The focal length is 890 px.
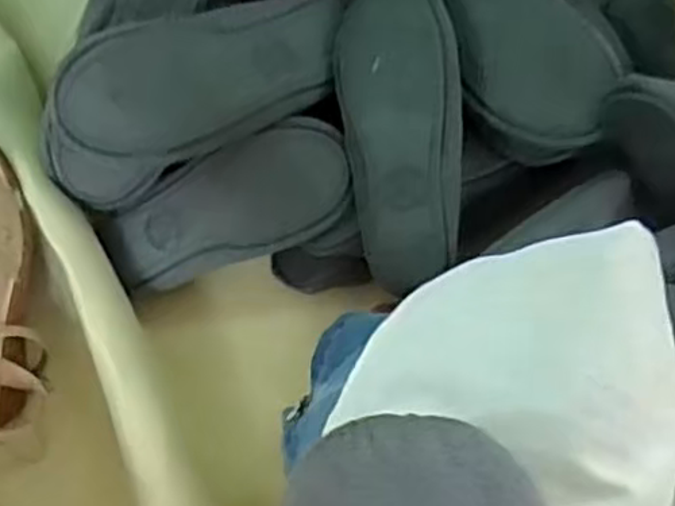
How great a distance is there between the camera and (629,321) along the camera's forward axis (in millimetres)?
323

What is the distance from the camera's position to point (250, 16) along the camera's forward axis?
70.3 cm

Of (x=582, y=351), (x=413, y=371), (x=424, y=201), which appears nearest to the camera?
(x=582, y=351)

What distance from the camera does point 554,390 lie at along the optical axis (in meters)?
0.303

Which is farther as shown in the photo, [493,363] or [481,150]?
[481,150]

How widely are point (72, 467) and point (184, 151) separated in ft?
0.990

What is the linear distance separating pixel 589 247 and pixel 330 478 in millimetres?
130

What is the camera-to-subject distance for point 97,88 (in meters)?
0.665

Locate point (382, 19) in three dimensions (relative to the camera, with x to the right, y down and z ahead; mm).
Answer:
(34, -172, 679)

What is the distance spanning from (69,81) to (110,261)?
14.4 centimetres

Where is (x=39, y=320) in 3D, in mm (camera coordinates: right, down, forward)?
(-255, 59, 775)

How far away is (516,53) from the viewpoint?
69.1 centimetres

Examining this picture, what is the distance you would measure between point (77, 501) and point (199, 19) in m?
0.426

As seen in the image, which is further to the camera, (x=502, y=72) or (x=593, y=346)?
(x=502, y=72)

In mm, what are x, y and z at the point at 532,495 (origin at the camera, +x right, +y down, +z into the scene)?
(62, 77, 275)

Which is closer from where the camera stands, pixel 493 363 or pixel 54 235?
pixel 493 363

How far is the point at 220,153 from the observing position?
71.8 cm

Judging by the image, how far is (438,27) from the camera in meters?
0.660

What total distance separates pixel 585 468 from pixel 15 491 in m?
0.618

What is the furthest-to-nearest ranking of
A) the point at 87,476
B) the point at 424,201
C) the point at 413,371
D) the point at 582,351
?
the point at 87,476 > the point at 424,201 > the point at 413,371 > the point at 582,351

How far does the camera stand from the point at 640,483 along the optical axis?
0.309 metres

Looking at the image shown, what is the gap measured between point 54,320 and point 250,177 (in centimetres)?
21.9

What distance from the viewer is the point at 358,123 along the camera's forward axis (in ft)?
2.283
